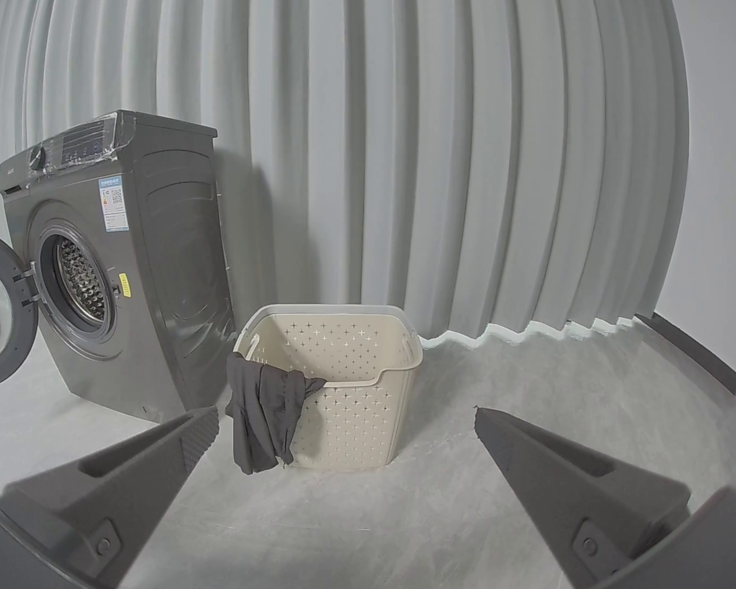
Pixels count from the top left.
### Is the camera closer to the point at column 321, row 243 than to the point at column 348, row 488?
[A] No [B] Yes
[A] No

### For this image, determine the depth of the point at column 363, row 435.
[A] 11 in [B] 49 in [C] 5 in [D] 23 in
[D] 23 in

### Of the two, the point at column 152, row 376 and the point at column 278, row 417, which is closest to the camera?
[A] the point at column 278, row 417 [B] the point at column 152, row 376
[A] the point at column 278, row 417

### In this picture, how far from the camera is the point at column 421, row 406?
[A] 34 in [B] 72 in
[A] 34 in

### How much is the distance from the point at column 421, row 406 to the point at column 348, row 488?
[A] 20 in [B] 14 in
[B] 14 in

